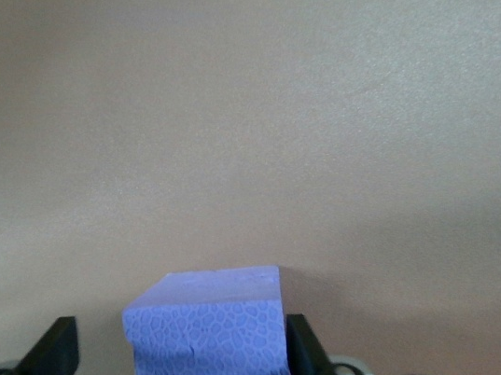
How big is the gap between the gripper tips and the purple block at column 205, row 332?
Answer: 35 mm
